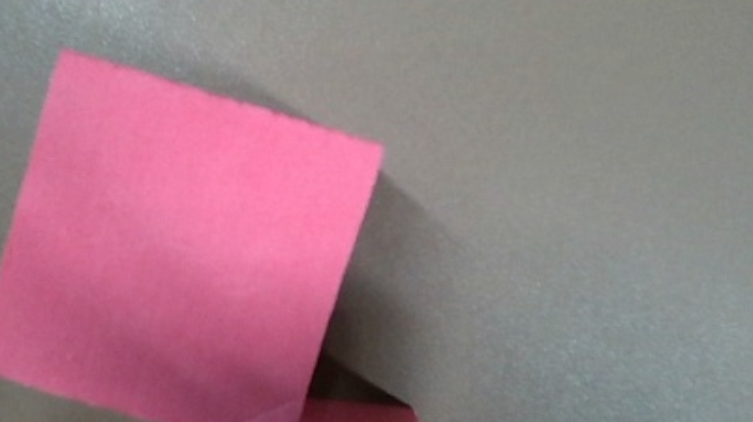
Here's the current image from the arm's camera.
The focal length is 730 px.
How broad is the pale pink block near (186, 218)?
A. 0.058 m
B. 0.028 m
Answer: A.
